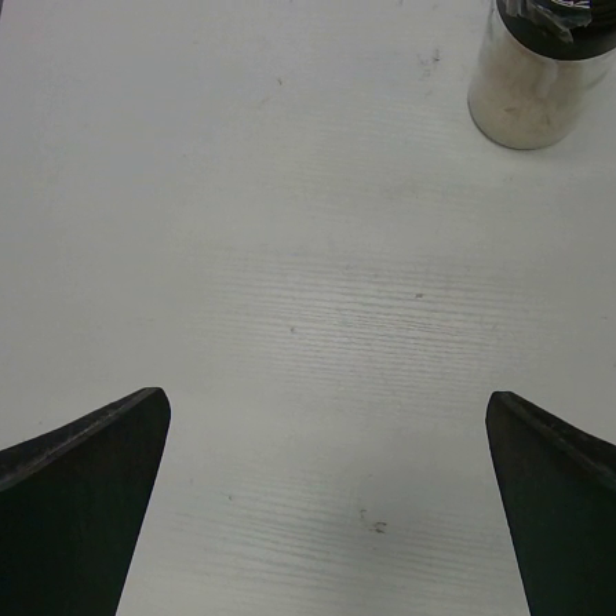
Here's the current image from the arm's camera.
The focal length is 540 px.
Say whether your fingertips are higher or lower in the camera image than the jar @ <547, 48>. Lower.
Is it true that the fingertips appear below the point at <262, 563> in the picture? No.
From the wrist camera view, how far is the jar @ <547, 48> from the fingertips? 17.8 cm.
